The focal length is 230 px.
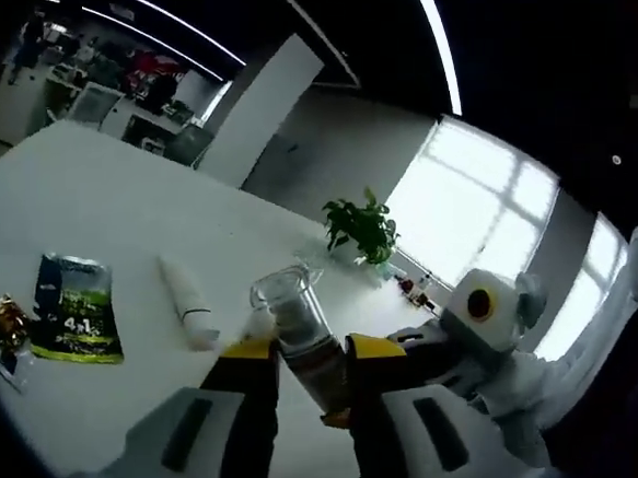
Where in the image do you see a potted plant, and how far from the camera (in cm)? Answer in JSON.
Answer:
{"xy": [362, 230], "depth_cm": 100.5}

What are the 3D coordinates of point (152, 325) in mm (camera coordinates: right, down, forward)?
(-203, 109, 215)

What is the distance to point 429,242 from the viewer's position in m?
2.27

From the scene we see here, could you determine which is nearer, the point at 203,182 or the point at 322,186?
the point at 203,182

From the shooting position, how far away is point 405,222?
2.44 meters

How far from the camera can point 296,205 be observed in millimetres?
3136

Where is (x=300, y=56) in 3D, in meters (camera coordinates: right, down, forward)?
(-0.234, -2.403, 2.340)

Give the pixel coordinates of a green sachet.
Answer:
(77, 309)

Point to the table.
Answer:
(102, 210)

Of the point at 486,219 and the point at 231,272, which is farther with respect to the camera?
the point at 486,219

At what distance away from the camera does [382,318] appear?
71.4 cm

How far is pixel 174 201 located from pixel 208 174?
7.834ft

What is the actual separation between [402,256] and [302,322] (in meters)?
2.42

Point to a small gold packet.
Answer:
(6, 324)

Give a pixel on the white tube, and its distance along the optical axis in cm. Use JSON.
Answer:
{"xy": [186, 302], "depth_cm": 26.3}

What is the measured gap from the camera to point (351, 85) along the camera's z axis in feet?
9.94

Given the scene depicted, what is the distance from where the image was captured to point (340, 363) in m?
0.10

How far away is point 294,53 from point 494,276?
128.74 inches

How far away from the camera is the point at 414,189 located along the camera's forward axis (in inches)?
96.31

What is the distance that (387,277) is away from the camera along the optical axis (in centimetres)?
135.4

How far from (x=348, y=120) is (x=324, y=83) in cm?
110.2

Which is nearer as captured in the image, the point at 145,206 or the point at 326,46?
the point at 145,206
